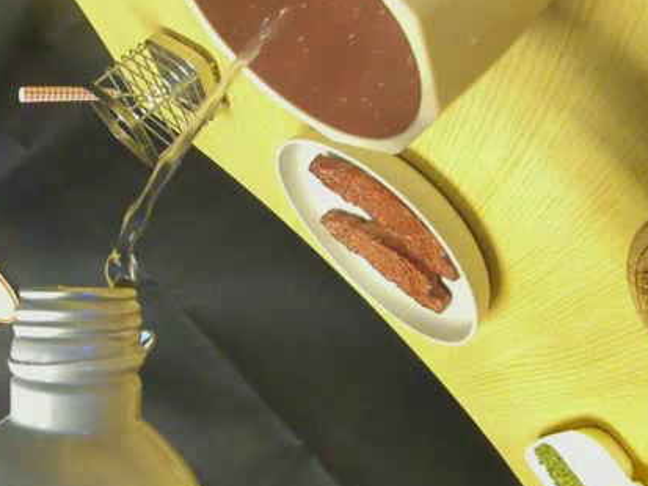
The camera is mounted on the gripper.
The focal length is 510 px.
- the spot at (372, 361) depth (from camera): 23.3 inches
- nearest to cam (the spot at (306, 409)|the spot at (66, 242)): the spot at (306, 409)
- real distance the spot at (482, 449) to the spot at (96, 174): 27.4 inches
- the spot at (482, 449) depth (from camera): 21.3 inches
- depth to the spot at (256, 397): 22.9 inches
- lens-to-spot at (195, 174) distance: 28.2 inches
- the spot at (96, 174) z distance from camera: 28.9 inches
